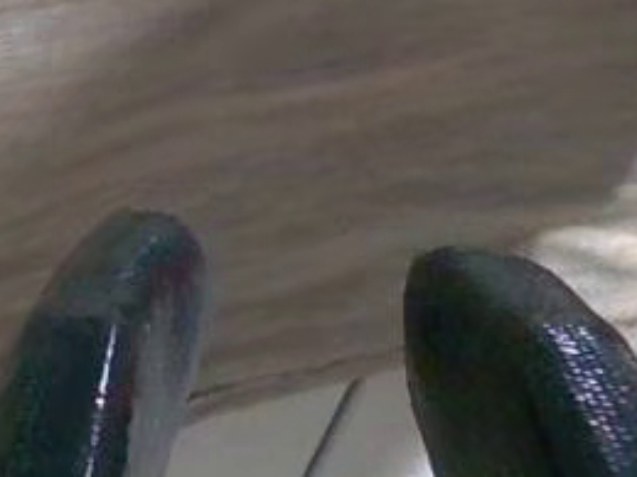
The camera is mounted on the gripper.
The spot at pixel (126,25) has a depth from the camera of 16.8 cm.
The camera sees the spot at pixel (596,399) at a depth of 7.1 cm.
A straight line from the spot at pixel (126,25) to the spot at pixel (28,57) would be 1.8 cm long.
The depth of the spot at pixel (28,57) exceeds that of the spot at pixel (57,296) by 8.7 cm.
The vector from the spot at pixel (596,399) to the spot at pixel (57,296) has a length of 4.0 cm.
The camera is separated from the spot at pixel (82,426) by 6.5 cm.
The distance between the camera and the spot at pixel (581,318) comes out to 7.9 cm.
